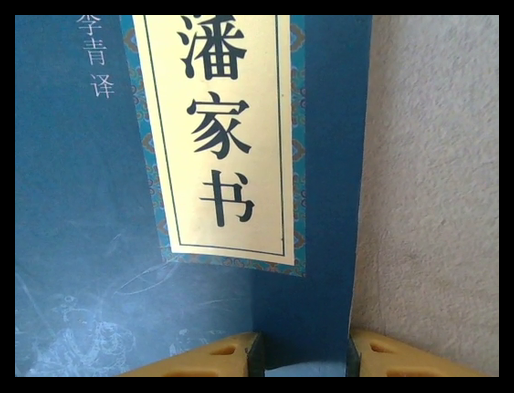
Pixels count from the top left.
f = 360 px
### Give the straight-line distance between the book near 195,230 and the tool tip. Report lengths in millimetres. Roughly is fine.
44

